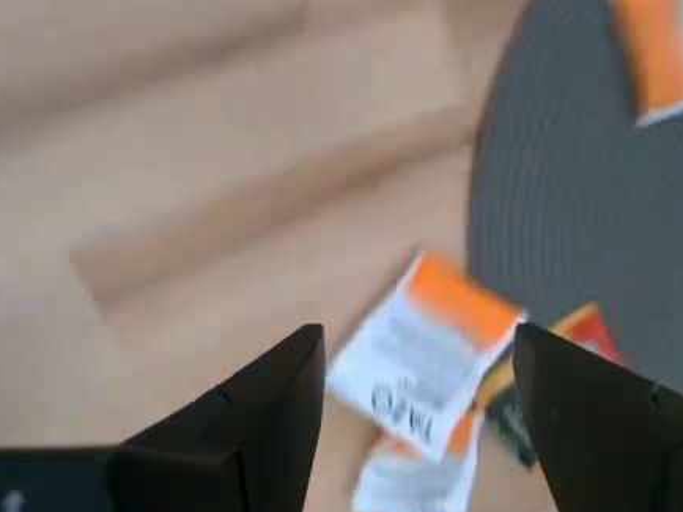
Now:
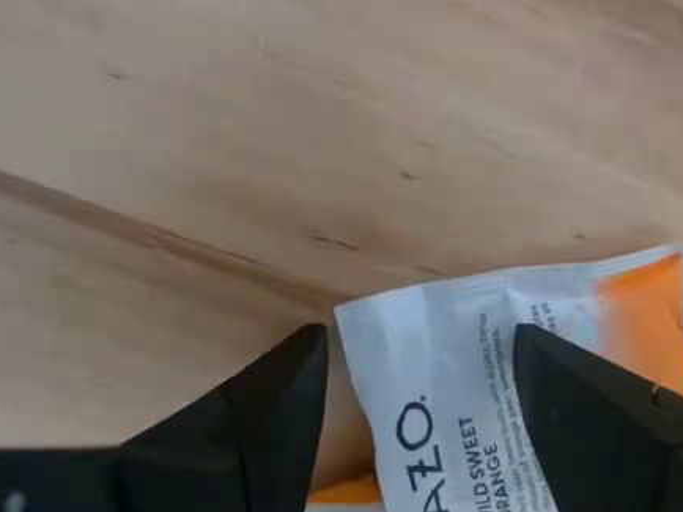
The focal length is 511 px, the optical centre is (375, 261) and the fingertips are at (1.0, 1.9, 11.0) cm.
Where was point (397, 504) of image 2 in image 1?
[398, 432]
